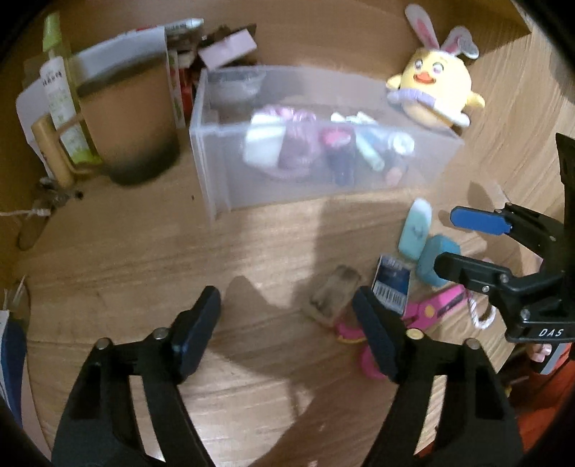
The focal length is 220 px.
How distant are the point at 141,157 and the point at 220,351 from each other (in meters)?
0.173

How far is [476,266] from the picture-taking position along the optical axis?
9.5 cm

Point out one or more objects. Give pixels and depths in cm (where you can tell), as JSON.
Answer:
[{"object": "green bottle", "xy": [60, 96]}, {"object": "dark barcode box", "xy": [391, 283], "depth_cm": 13.4}, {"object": "brown mug", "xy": [132, 125], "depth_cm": 13.3}, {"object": "clear plastic bin", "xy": [215, 151]}, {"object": "teal tube", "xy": [414, 230], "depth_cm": 16.6}, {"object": "yellow bunny-eared plush", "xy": [431, 96], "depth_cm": 26.5}]

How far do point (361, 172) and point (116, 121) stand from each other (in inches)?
8.32

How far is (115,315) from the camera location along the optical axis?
11.2 cm

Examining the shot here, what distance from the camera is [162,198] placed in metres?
0.175

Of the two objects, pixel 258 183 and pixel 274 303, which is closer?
pixel 274 303

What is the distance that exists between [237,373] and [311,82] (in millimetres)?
307

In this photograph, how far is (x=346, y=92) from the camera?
256 millimetres

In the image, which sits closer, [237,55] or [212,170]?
[212,170]

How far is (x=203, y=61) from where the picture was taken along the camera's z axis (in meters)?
0.207

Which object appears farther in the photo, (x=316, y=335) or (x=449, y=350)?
(x=316, y=335)

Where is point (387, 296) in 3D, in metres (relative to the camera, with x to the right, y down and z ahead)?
(0.063, 0.040, 0.125)

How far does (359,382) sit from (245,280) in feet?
0.329

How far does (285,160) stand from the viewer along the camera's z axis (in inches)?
5.66

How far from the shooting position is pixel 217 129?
0.353 feet

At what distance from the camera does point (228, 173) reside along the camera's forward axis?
0.451ft

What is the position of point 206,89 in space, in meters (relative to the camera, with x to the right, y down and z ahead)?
(-0.075, -0.133, 0.164)
